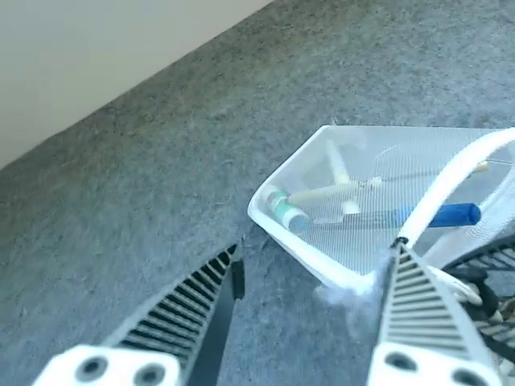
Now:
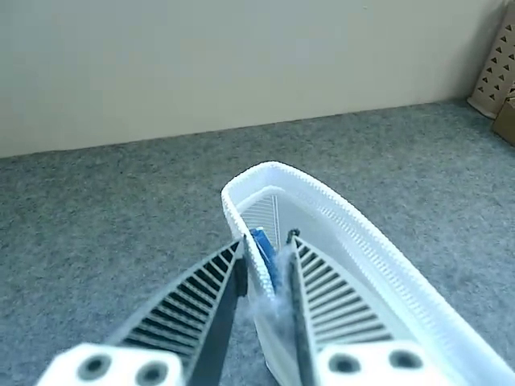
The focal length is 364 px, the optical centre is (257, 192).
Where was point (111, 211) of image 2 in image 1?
[130, 174]
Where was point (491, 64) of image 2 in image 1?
out of view
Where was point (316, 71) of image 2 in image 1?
out of view
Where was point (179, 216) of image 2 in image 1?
[191, 158]
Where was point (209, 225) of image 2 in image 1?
[221, 156]
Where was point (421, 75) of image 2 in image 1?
out of view
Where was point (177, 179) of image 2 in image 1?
[176, 124]
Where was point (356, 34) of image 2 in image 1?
out of view
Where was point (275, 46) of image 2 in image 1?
out of view
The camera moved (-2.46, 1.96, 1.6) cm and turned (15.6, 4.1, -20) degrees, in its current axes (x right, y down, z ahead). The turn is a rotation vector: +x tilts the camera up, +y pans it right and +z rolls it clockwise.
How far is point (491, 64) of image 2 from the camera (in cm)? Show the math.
Match in image 1: out of view, so can't triangulate
Estimated depth ≈ 61.3 cm
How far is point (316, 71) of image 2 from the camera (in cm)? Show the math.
Match in image 1: out of view, so can't triangulate
Estimated depth ≈ 56.8 cm
